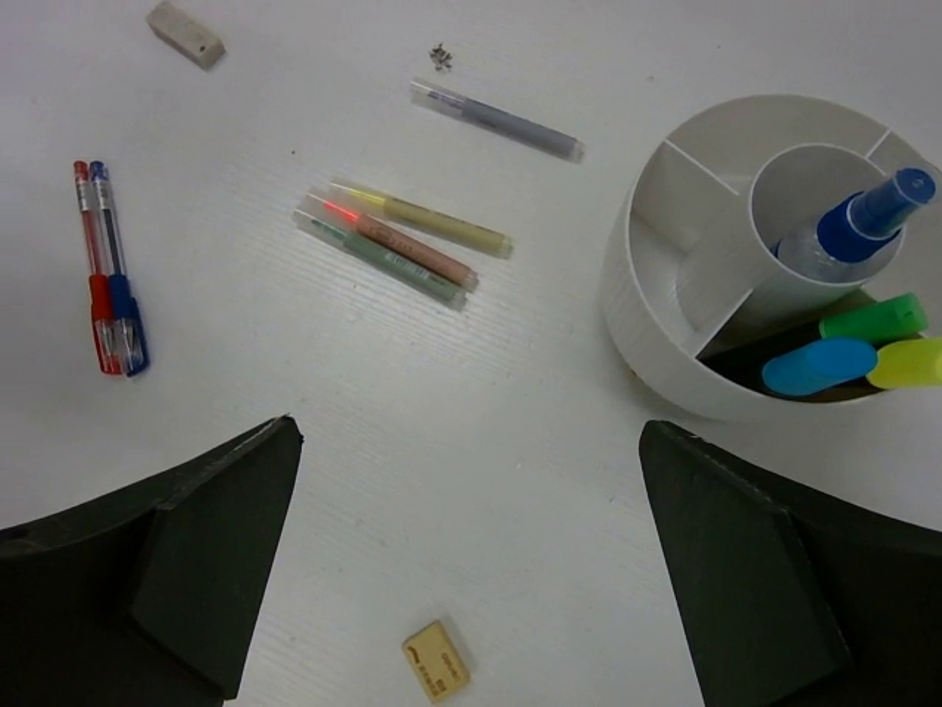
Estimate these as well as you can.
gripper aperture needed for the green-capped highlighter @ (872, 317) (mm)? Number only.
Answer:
15
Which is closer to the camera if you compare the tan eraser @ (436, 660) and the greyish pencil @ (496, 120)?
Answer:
tan eraser
